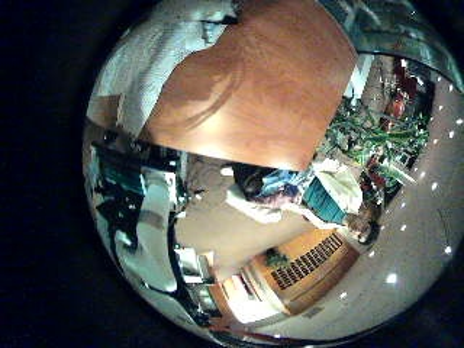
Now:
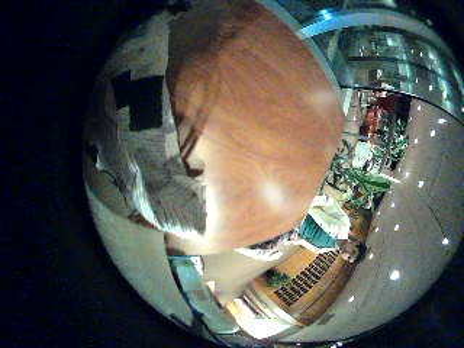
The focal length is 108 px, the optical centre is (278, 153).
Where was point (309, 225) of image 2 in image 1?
[316, 191]
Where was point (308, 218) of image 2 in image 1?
[315, 181]
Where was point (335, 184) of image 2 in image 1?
[349, 152]
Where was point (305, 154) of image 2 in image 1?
[307, 57]
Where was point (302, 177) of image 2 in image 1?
[306, 85]
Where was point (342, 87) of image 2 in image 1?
[360, 53]
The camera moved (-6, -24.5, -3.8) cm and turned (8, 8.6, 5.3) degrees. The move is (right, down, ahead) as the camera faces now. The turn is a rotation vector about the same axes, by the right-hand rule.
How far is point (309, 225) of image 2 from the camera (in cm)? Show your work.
Same point in image 1: (316, 191)
Lens distortion: too large to triangulate
Depth by eye ≈ 81.6 cm
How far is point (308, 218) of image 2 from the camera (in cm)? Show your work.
Same point in image 1: (315, 181)
Lens distortion: too large to triangulate
Depth by eye ≈ 85.5 cm
